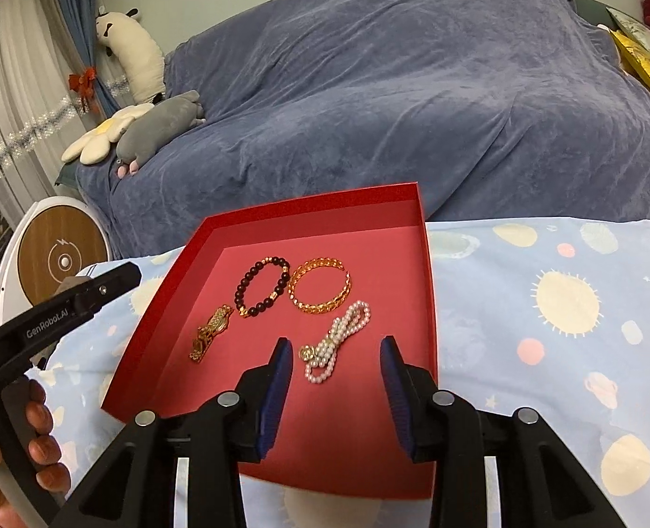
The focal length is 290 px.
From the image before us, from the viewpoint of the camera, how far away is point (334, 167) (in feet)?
2.21

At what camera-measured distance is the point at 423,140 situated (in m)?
0.58

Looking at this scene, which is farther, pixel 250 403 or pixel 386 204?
pixel 386 204

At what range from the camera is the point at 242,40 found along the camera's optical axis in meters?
0.99

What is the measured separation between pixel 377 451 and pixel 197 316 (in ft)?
0.71

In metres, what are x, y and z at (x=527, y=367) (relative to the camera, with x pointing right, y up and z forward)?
(0.131, -0.067, 0.146)

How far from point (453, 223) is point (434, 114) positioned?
1.386 feet

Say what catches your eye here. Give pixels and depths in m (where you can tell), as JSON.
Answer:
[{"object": "red box", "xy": [335, 456], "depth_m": 0.150}, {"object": "gold open bangle", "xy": [321, 288]}, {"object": "dark bead bracelet", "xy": [262, 288]}, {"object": "gold watch", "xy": [211, 332], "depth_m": 0.247}, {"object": "pearl bracelet", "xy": [336, 342]}]

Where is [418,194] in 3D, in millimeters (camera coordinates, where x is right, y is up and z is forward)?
(81, 60, 237)

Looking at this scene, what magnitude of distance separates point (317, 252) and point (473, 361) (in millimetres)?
181

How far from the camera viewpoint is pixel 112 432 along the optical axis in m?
0.19

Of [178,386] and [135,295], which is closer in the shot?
[178,386]

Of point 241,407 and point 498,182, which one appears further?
point 498,182

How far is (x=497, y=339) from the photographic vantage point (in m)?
0.17

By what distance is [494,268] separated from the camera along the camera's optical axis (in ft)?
0.71

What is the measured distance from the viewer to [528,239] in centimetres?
22.8

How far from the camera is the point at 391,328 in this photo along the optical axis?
207 millimetres

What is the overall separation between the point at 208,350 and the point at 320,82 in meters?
0.95
